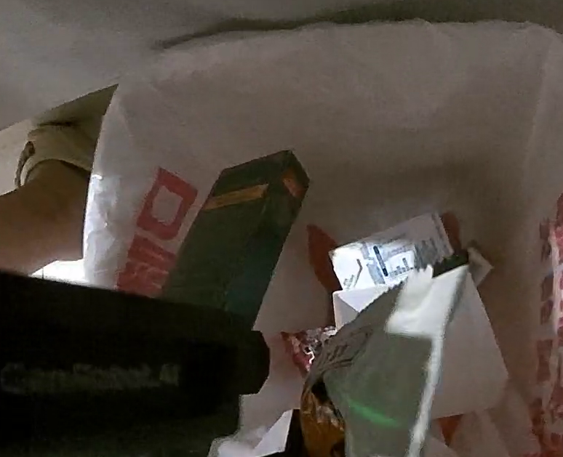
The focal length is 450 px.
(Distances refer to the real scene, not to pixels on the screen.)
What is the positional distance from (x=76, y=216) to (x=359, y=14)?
338 mm

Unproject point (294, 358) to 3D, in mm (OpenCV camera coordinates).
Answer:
(9, 89, 300)

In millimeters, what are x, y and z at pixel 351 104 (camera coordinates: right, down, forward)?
(31, -59, 205)

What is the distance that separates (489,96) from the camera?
16.7 cm

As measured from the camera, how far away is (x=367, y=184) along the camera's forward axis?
31.2cm

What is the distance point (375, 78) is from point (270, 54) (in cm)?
4.4

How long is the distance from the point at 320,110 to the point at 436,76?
0.07m

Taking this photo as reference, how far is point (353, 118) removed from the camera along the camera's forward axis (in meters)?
0.22

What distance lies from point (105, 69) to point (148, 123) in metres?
0.04

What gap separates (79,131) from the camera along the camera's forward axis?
47.4 centimetres

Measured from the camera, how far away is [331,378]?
0.295 feet

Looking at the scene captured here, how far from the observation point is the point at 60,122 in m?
0.47

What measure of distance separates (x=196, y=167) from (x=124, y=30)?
92mm

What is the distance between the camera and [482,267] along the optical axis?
28.6cm

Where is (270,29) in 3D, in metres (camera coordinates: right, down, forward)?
(-0.006, -0.081, 0.169)

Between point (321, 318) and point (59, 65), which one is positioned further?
point (321, 318)

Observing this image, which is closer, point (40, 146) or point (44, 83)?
point (44, 83)

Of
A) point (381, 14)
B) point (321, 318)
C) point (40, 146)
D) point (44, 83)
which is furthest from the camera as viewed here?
point (40, 146)

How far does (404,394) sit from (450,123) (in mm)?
171

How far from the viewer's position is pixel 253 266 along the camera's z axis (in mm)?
135

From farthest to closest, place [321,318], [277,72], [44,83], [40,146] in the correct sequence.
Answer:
1. [40,146]
2. [321,318]
3. [44,83]
4. [277,72]

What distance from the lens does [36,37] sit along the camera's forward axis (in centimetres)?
14.7
